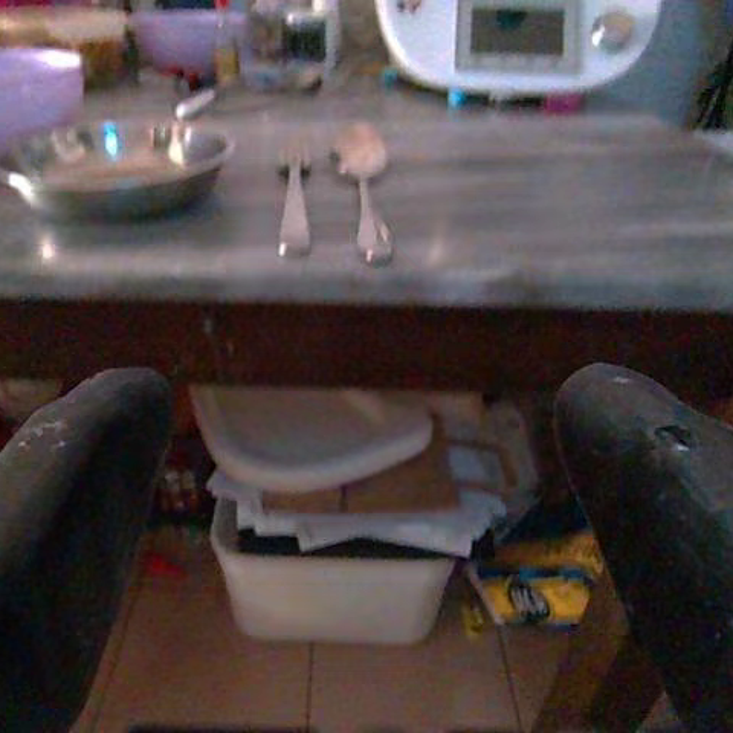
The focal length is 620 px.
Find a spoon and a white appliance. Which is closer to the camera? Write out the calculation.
Spoon: pixel (359, 145), depth ≈ 42.5 cm
White appliance: pixel (501, 49), depth ≈ 58.4 cm
Compare the depths: 42.5 < 58.4
Closer: spoon
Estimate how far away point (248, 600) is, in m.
0.788
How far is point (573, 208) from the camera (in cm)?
38.1
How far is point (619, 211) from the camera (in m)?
0.377
